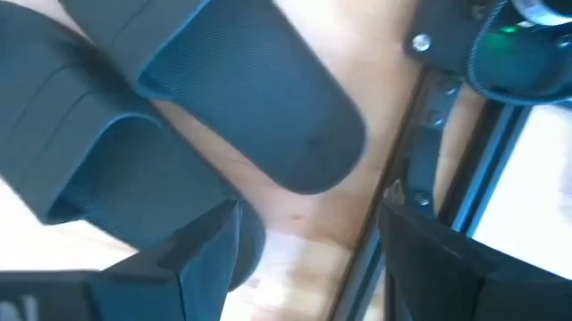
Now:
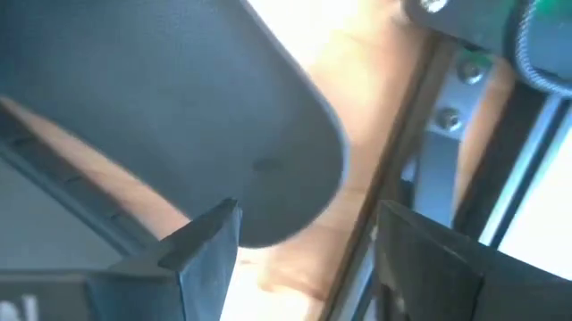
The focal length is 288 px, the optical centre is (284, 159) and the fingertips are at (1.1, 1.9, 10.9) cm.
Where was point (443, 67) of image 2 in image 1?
[430, 84]
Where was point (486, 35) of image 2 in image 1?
[455, 64]
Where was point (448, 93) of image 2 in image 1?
[432, 100]
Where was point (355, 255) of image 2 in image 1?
[372, 217]
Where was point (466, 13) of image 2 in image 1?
[442, 51]
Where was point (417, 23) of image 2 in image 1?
[412, 58]
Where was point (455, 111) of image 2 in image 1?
[437, 111]
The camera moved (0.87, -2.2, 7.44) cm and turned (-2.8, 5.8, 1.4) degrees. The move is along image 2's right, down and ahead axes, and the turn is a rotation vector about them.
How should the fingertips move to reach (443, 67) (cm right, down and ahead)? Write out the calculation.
In image 1: (430, 84)
Lens distortion: small
Without the rotation = (430, 84) rotated by (2.8, -5.8, -1.4) degrees = (395, 69)
Shift in x = 395 - 443 = -48 px
Pixels from centre = 395 - 284 = 111 px
Depth = (focal length * move right - pixels from centre * move ahead) / shift = (288 * 0.87 - 111 * 7.44) / (-48) = (250.56 - 825.84) / (-48) = -575.28 / (-48) = 12.0 cm
Right of the camera = (x - centre x) * depth / focal length = (443 - 284) * 12.0 / 288 = 6.6 cm
Down from the camera = (y - centre y) * depth / focal length = (67 - 159) * 12.0 / 288 = -3.8 cm
Offset = (right, down, depth) - fingertips = (6.6, -3.8, 12.0) - (1.1, 1.9, 10.9) = (5.5, -5.7, 1.1) cm
Between the fingers? no
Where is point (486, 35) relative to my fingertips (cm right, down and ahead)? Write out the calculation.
In image 1: (455, 64)
Lens distortion: small
Without the rotation = (455, 64) rotated by (2.8, -5.8, -1.4) degrees = (418, 50)
Shift in x = 418 - 486 = -68 px
Pixels from centre = 418 - 284 = 134 px
Depth = (focal length * move right - pixels from centre * move ahead) / shift = (288 * 0.87 - 134 * 7.44) / (-68) = (250.56 - 996.96) / (-68) = -746.4 / (-68) = 11.0 cm
Right of the camera = (x - centre x) * depth / focal length = (486 - 284) * 11.0 / 288 = 7.7 cm
Down from the camera = (y - centre y) * depth / focal length = (35 - 159) * 11.0 / 288 = -4.7 cm
Offset = (right, down, depth) - fingertips = (7.7, -4.7, 11.0) - (1.1, 1.9, 10.9) = (6.6, -6.6, 0.1) cm
Between the fingers? no
